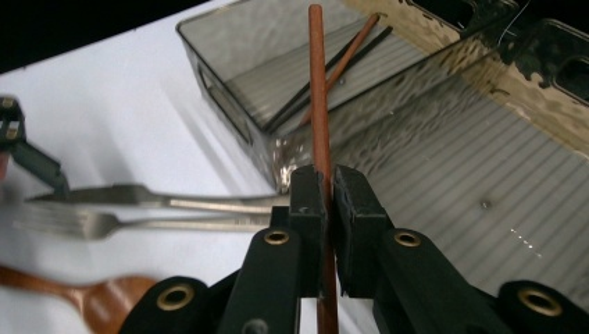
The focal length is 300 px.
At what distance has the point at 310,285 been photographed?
7.7 cm

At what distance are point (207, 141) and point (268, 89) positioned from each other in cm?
8.5

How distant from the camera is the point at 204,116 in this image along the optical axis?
29.6 cm

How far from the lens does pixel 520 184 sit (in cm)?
25.0

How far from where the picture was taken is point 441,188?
0.248 meters

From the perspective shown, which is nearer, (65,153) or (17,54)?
(65,153)

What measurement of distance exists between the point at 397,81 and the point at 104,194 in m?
0.251

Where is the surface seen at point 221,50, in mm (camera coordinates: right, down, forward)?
(-71, -115, 295)

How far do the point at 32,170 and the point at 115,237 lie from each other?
0.237ft

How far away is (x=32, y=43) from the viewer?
0.367 metres

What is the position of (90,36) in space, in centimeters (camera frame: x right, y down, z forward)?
(-25.7, -16.6, 37.8)

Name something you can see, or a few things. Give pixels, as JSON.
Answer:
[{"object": "chopstick", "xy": [317, 105]}]

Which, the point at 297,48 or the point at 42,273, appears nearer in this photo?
the point at 42,273

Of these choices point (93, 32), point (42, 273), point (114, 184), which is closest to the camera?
point (42, 273)

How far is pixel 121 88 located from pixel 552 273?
414mm

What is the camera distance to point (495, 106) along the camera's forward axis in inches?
11.70

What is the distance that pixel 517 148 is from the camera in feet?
0.884

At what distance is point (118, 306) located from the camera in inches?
7.60
